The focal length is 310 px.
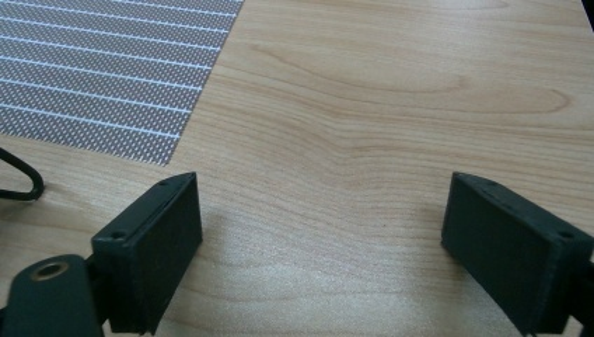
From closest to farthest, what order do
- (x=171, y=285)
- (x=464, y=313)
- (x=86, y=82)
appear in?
1. (x=171, y=285)
2. (x=464, y=313)
3. (x=86, y=82)

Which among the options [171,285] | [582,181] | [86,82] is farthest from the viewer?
[86,82]

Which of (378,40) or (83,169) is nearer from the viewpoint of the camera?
(83,169)

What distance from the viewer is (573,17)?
15.7 centimetres

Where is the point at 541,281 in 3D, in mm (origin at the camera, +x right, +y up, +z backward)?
(47, -22, -58)

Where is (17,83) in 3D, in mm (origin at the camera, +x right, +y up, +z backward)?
(-123, 37, -134)

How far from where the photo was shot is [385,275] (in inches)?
3.79

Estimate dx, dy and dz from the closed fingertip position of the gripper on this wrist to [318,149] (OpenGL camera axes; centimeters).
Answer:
(0.0, 1.4, -0.6)

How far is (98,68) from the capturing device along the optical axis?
5.45 inches

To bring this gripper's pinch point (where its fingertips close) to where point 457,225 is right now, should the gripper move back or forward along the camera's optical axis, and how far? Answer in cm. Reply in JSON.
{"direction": "back", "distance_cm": 3.1}

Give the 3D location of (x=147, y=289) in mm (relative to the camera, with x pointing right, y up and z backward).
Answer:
(-30, -25, -61)

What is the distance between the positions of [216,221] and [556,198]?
0.400ft

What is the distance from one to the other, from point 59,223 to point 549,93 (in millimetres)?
202

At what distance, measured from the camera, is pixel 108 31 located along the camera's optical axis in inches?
5.90

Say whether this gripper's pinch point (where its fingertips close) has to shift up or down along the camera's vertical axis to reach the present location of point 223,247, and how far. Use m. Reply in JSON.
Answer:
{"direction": "down", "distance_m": 0.020}

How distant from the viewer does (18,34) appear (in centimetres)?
14.9

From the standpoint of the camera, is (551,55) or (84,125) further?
(551,55)

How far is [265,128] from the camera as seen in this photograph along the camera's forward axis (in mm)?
123

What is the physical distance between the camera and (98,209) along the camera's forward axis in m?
0.106

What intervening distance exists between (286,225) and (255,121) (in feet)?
0.149

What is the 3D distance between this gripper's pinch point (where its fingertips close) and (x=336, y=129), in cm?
2.5

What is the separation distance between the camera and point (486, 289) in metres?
0.072

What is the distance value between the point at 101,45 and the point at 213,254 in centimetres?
11.9

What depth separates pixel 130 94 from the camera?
0.430ft

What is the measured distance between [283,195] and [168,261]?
0.048 metres

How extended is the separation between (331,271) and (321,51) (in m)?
0.100
